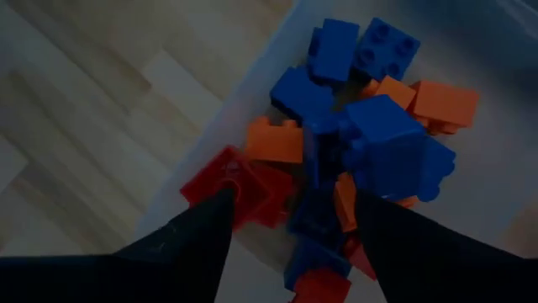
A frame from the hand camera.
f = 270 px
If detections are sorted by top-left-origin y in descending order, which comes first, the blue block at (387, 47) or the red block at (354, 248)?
the red block
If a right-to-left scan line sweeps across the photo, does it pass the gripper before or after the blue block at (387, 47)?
after
